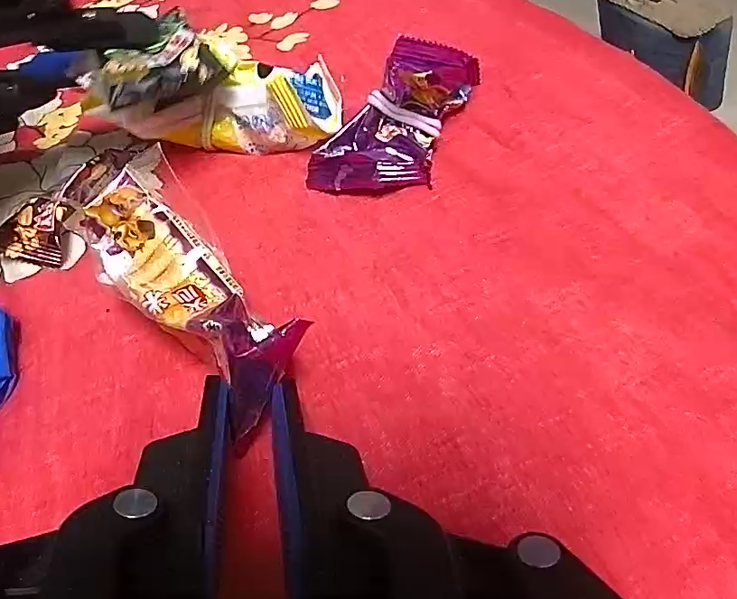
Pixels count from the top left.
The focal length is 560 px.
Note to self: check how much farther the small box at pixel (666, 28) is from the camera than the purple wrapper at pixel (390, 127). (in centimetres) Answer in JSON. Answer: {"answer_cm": 72.9}
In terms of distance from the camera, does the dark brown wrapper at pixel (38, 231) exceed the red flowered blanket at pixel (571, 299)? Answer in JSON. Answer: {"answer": true}
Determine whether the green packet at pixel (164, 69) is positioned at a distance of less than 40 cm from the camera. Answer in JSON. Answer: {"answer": true}
